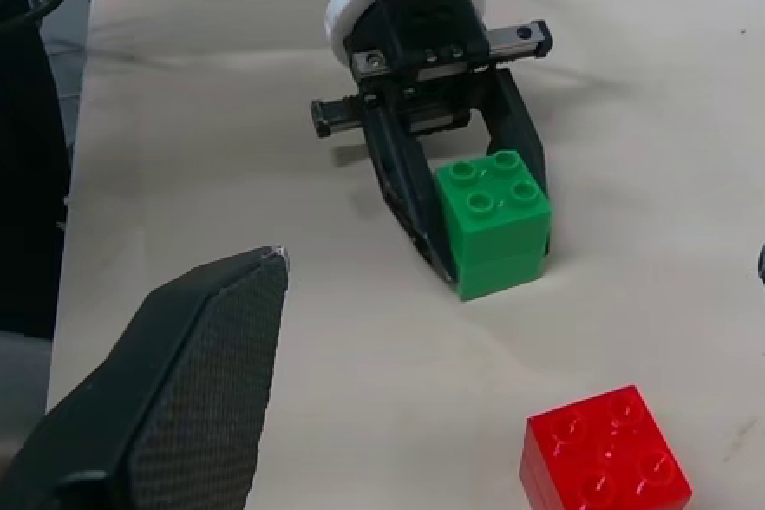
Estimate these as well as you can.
### How wide do my fingers need to spread to hold the green cube seen at (496, 210) in centimetres? Digits only.
3.3

### Estimate how far from the lens the green cube seen at (496, 210) is. I need it in centimetres. Digits only.
21.1

